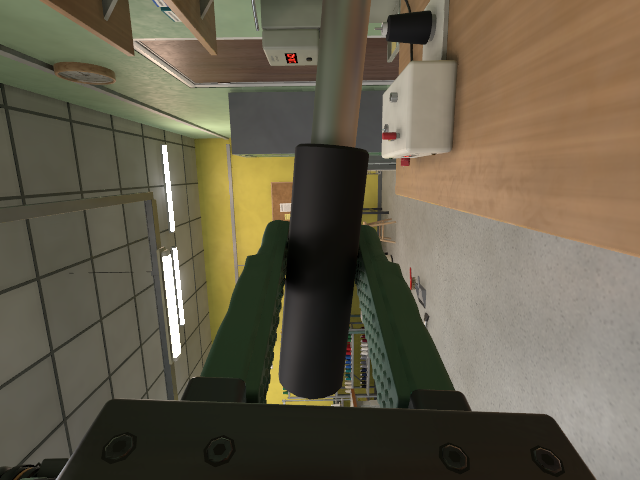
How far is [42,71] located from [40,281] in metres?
1.469

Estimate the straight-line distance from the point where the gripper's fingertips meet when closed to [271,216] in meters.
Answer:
5.874

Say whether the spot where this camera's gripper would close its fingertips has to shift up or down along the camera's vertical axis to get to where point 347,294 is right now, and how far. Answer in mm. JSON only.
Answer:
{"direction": "down", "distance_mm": 23}

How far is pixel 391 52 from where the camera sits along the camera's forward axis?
1.406 metres

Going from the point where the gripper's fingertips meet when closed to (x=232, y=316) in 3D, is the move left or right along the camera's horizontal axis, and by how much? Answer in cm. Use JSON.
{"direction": "left", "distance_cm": 2.6}

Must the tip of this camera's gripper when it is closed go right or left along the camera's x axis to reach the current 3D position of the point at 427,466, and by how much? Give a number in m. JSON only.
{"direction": "right", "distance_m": 0.016}

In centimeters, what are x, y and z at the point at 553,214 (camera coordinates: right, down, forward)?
(28.6, -3.1, 40.8)

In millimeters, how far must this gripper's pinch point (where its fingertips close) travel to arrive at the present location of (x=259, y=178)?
5860

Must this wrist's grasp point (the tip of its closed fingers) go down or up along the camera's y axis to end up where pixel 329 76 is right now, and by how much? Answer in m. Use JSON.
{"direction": "up", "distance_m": 0.059}

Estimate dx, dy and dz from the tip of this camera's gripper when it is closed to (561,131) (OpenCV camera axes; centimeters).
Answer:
(28.4, -12.7, 22.4)

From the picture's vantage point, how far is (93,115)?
10.241 feet

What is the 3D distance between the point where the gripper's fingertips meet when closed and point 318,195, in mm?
47

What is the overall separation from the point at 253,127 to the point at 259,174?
332.9 cm

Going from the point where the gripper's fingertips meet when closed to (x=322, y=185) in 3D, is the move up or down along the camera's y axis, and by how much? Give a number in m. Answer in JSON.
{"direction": "up", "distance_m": 0.019}

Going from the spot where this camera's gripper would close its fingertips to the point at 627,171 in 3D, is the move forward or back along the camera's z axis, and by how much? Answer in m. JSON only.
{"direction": "forward", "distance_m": 0.142}

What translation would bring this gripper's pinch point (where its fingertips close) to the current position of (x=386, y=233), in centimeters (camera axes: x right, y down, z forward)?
(110.6, -10.7, 538.5)

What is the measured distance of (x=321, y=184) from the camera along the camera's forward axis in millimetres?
123

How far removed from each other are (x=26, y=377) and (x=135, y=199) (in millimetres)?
1472

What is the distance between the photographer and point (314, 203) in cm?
12.5

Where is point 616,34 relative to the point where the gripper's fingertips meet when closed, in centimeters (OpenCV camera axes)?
(28.3, -19.5, 15.1)
